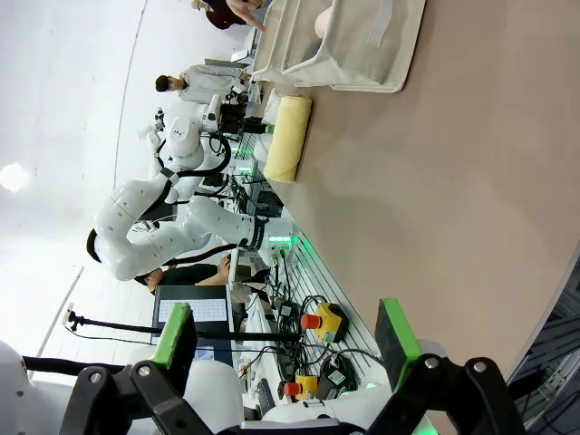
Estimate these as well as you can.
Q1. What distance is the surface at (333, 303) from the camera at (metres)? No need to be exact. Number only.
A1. 0.86

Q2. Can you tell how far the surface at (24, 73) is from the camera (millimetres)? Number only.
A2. 3173

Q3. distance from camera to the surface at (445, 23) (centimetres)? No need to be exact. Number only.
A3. 33

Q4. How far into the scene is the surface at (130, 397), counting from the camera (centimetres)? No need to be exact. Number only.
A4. 9

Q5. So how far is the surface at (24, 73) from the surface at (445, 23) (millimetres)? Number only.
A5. 5210

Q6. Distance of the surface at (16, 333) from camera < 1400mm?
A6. No.

